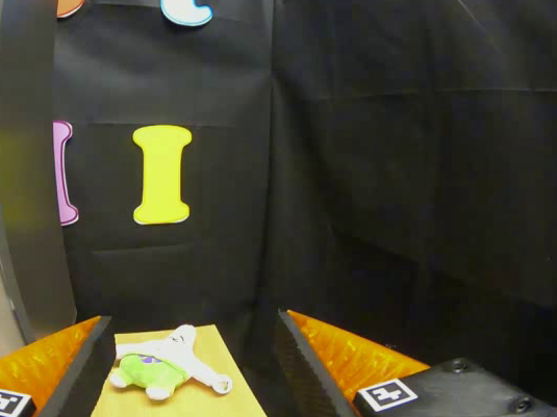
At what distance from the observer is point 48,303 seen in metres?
0.422

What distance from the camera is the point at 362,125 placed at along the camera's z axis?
73.0 centimetres

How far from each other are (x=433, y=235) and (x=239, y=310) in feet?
2.574

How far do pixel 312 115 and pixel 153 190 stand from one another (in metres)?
0.499

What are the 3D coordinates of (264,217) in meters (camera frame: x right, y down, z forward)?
(-0.043, 0.035, 1.086)

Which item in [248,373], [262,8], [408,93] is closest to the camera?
[408,93]

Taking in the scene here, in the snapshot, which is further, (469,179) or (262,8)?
(262,8)

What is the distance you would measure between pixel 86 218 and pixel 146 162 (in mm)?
241

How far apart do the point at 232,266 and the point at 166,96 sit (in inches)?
25.34

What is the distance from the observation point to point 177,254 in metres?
0.966

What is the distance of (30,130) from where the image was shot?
37.7 cm

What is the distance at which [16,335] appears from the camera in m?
0.303

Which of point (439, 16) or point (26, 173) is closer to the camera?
point (26, 173)

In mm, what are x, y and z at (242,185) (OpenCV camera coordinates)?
(-111, -79, 1017)

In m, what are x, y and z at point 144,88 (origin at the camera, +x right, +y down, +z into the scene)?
(-0.347, -0.362, 0.780)

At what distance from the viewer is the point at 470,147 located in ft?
1.655

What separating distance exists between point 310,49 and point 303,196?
18.59 inches

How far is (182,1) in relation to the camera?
76.4 centimetres

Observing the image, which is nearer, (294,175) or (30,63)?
(30,63)

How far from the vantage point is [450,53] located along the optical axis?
49.1 cm

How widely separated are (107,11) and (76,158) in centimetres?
47.2

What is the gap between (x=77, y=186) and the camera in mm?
745

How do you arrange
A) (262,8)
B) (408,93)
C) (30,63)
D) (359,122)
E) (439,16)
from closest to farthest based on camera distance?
1. (30,63)
2. (439,16)
3. (408,93)
4. (359,122)
5. (262,8)
